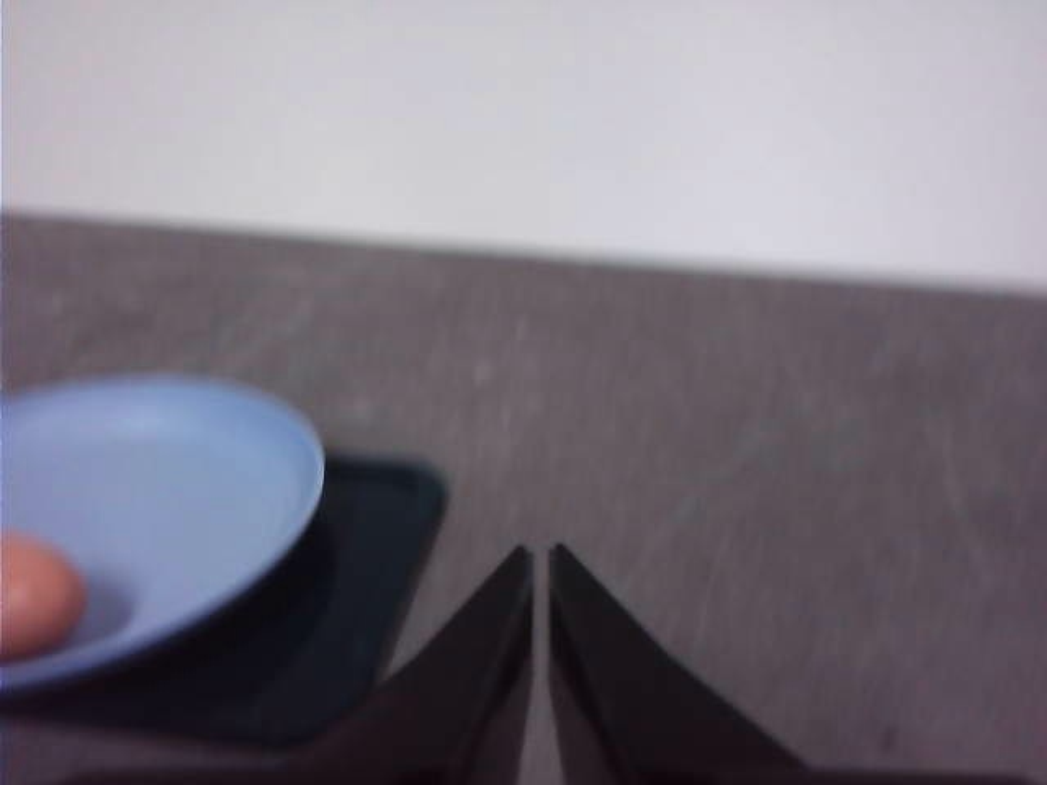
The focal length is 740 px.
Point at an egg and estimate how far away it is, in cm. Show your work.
Position in the image: (41, 587)
Edge pixels: (43, 542), (43, 651)
Apparent span = 651 - 542 = 109 px
Physical span ≈ 3.8 cm
Depth = focal length · physical span / apparent span = 740 · 3.8 / 109 = 25.8 cm
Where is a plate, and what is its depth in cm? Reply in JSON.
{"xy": [172, 486], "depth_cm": 35.2}
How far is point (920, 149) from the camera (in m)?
0.658
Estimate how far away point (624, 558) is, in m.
0.335
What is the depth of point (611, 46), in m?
0.645
